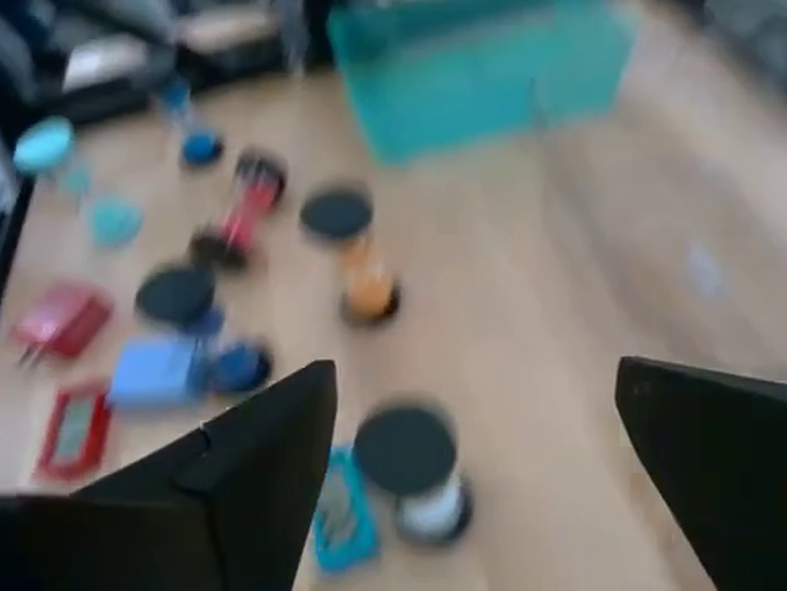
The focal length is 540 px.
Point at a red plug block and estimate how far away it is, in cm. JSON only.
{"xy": [59, 327], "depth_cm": 39.6}
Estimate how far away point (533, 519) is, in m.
0.302
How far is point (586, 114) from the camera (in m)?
0.504
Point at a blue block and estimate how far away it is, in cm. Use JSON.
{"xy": [161, 366], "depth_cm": 36.4}
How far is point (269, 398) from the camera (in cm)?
8.6
